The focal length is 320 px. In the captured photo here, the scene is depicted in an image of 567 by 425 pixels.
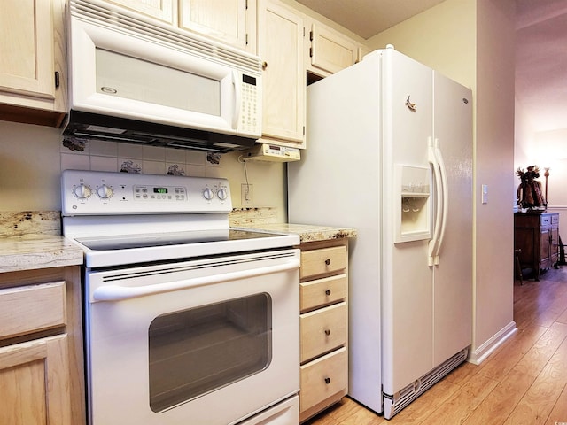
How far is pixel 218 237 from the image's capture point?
1239 millimetres

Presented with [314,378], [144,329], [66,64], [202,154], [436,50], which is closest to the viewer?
[144,329]

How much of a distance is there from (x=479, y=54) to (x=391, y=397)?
2.07m

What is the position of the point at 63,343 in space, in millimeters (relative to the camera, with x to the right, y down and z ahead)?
(-588, 351, 846)

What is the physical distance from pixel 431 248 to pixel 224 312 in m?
1.13

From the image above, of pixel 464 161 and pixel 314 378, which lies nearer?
pixel 314 378

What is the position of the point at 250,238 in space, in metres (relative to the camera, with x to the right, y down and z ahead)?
(-0.13, 0.10, 1.20)

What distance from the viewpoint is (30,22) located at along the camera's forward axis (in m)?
1.03

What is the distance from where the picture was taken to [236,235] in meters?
1.35

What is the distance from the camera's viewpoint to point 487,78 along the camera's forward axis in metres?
2.10

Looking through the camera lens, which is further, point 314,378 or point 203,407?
point 314,378

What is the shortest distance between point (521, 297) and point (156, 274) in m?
3.86

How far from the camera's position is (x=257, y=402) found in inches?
46.5

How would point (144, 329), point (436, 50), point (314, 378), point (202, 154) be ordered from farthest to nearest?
point (436, 50) → point (202, 154) → point (314, 378) → point (144, 329)

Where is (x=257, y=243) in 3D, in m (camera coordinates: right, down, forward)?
(-0.10, 0.11, 1.17)

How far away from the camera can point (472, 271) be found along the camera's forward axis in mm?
2020

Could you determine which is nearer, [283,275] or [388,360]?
[283,275]

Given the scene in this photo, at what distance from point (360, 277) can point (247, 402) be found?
0.78m

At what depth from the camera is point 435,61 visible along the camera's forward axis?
7.00 feet

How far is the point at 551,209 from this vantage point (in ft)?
19.2

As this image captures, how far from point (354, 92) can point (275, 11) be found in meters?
0.59

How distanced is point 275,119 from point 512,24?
2.12m

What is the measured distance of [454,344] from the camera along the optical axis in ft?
6.08
